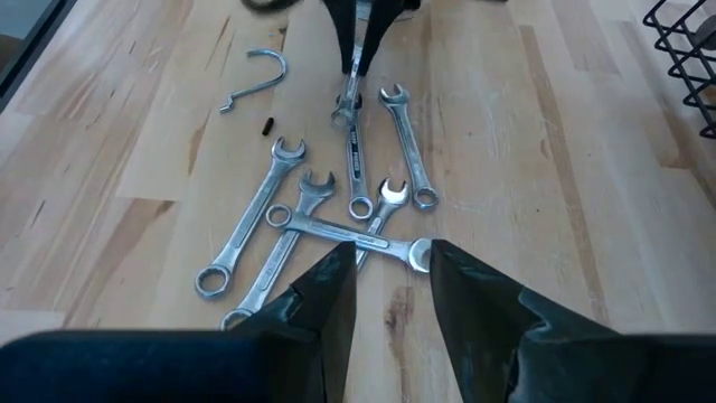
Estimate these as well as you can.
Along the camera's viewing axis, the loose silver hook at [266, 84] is 28.6 cm out.
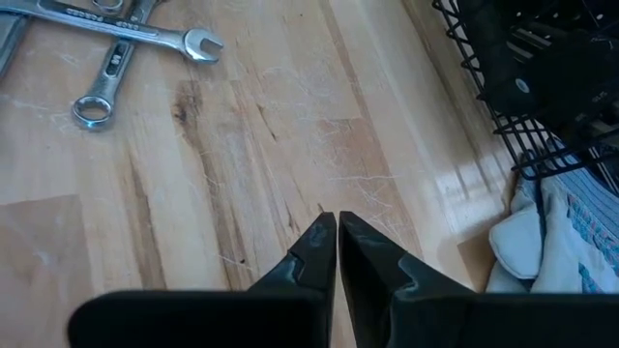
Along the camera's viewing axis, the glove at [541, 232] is 25.6 cm out.
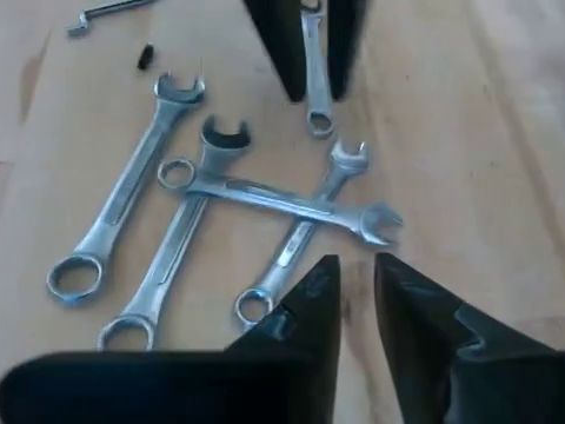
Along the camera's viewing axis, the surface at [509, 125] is 23.6 cm out.
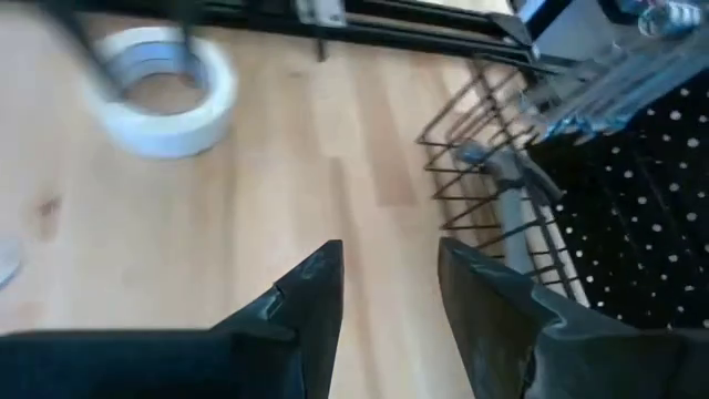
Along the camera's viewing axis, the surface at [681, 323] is 28.3 cm out.
